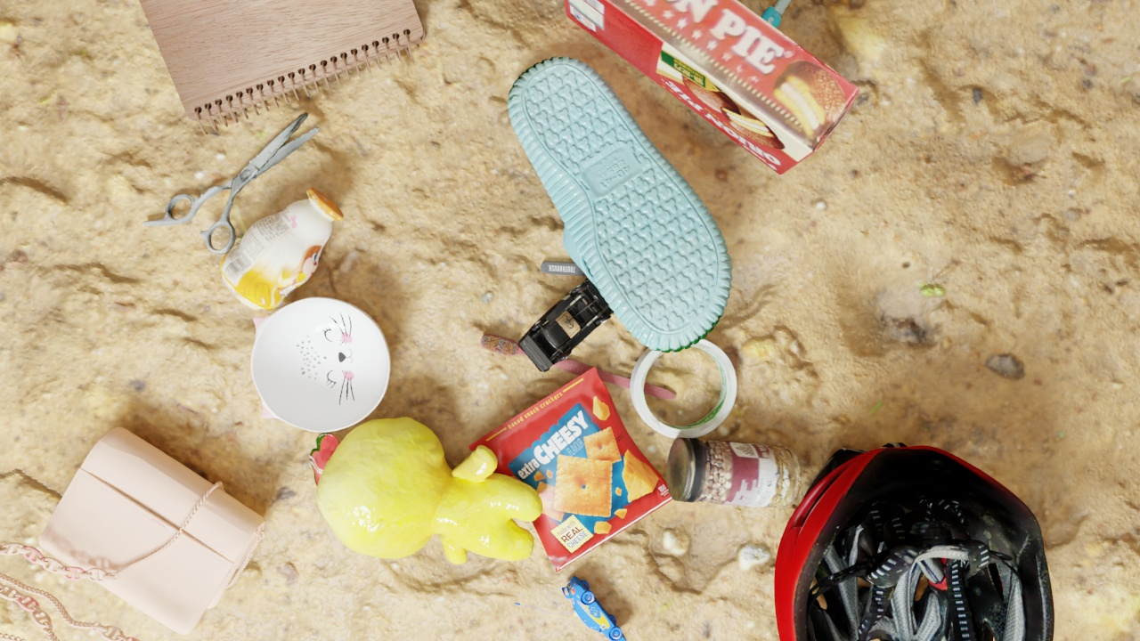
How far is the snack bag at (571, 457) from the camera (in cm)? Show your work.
Opposite edges: (534, 403), (618, 534)
Actual size across the line of sight: about 13.9 cm
Size in the image = sqrt((618 - 534)^2 + (534 - 403)^2) = 156 px
Focal length: about 820 px
Distance from the camera = focal length * actual size / size in the image = 820 * 13.9 / 156 = 73.1 cm
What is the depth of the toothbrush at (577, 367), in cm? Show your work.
Opposite edges: (481, 340), (676, 396)
Actual size across the line of sight: about 18.2 cm
Size in the image = sqrt((676 - 481)^2 + (396 - 340)^2) = 203 px
Distance from the camera = focal length * actual size / size in the image = 820 * 18.2 / 203 = 73.5 cm
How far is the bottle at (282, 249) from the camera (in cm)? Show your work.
Opposite edges: (236, 296), (331, 201)
Actual size across the line of sight: about 11.3 cm
Size in the image = sqrt((331 - 236)^2 + (296 - 201)^2) = 134 px
Distance from the camera = focal length * actual size / size in the image = 820 * 11.3 / 134 = 69.1 cm
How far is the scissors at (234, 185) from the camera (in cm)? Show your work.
Opposite edges: (144, 222), (307, 117)
Actual size across the line of sight: about 16.6 cm
Size in the image = sqrt((307 - 144)^2 + (222 - 117)^2) = 194 px
Distance from the camera = focal length * actual size / size in the image = 820 * 16.6 / 194 = 70.2 cm
